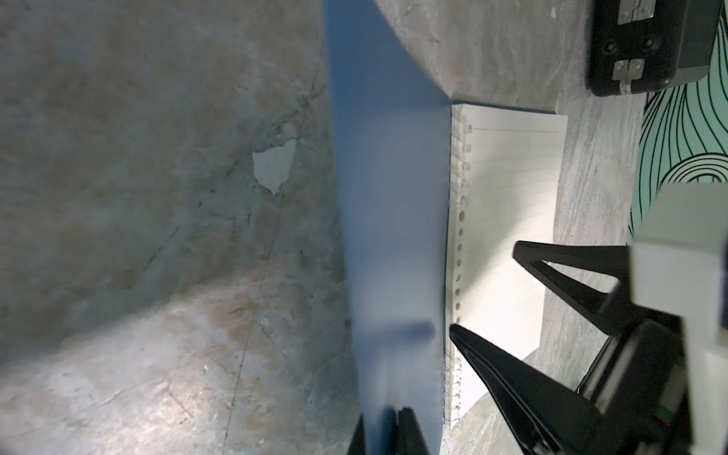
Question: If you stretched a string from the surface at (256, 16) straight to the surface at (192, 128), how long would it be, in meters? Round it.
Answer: 0.04m

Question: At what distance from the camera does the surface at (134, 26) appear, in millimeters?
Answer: 96mm

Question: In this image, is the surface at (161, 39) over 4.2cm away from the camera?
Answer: Yes

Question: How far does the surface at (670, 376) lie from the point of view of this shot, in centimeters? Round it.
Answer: 12cm

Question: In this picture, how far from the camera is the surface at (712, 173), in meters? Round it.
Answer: 0.43m

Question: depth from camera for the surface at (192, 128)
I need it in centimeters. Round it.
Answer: 11cm

